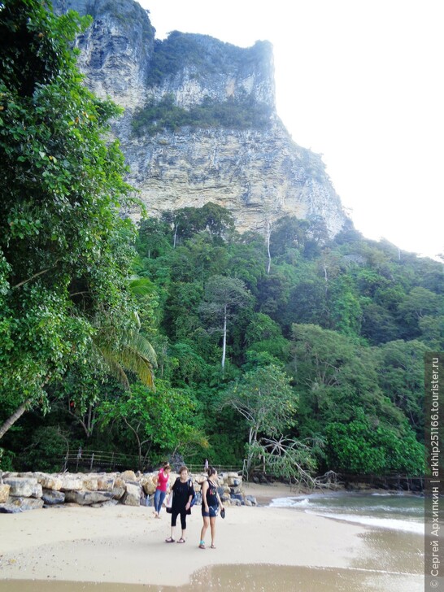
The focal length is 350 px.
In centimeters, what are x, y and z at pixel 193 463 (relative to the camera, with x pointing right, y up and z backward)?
(-126, -754, -1584)

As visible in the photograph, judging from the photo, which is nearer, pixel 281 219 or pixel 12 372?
pixel 12 372

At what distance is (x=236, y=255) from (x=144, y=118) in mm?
27146

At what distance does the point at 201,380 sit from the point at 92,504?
14.0 metres

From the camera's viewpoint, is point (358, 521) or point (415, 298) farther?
point (415, 298)

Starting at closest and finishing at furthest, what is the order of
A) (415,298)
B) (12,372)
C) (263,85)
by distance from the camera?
(12,372), (415,298), (263,85)

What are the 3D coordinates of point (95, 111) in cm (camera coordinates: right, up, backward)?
(-182, 266, -509)

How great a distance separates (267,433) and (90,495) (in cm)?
1042

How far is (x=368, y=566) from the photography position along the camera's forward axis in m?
4.62

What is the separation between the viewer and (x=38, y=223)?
4242 mm

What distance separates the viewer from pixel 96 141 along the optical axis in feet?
16.4

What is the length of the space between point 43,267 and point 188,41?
62.8 meters

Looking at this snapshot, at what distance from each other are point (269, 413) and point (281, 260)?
23416mm

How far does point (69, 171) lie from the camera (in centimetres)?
446

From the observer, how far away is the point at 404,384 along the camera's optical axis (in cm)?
2127

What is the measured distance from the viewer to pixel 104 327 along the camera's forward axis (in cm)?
629

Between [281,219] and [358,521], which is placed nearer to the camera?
[358,521]

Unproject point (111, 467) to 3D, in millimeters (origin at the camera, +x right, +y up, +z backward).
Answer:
(-4335, -6766, -13875)

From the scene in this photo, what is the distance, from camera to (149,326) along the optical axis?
35.4 feet

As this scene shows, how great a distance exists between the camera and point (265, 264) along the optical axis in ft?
113

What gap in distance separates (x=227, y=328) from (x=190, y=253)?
8.82 meters

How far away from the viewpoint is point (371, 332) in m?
29.3

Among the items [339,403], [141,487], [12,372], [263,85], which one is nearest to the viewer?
[12,372]
